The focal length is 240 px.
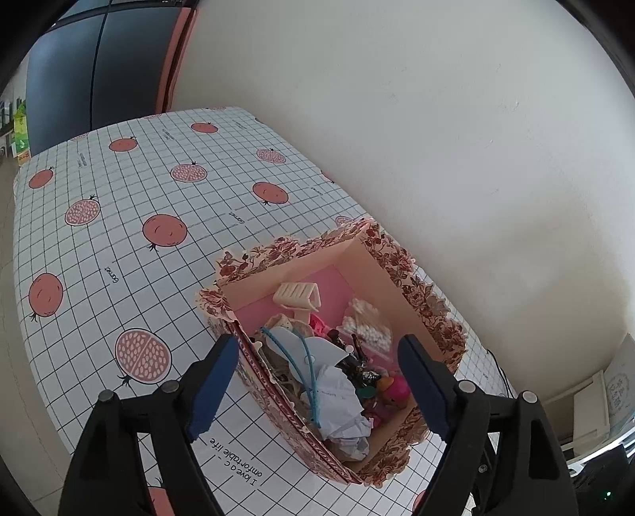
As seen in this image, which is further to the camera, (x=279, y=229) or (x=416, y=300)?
(x=279, y=229)

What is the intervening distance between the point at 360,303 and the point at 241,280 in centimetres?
18.5

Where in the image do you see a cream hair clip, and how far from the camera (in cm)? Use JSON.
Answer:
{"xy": [297, 296], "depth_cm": 29.7}

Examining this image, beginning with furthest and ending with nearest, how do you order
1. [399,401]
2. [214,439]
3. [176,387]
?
[399,401], [214,439], [176,387]

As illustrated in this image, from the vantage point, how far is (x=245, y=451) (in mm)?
205

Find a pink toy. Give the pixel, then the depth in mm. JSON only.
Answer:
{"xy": [395, 391], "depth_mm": 270}

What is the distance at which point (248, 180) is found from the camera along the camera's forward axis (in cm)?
44.6

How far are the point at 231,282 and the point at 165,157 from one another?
0.362 m

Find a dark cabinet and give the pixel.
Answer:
(99,71)

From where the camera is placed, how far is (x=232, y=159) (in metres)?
0.468

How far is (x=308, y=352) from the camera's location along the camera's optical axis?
9.49 inches

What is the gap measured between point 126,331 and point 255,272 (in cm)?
17.2

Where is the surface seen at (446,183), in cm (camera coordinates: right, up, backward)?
(29.8, 20.4, -46.5)

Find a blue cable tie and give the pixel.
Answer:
(312, 391)

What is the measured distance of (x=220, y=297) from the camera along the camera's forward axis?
19.3 cm

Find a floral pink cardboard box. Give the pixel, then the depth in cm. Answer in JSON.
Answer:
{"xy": [401, 254], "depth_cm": 32.0}

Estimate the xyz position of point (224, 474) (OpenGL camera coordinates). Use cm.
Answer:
(-9.4, -20.9, -18.0)

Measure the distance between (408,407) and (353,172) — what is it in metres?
0.544

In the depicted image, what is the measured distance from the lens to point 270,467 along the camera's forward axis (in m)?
0.204

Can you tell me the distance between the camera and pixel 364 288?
384mm

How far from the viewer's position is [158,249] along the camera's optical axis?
0.942ft

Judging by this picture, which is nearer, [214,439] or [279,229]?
[214,439]
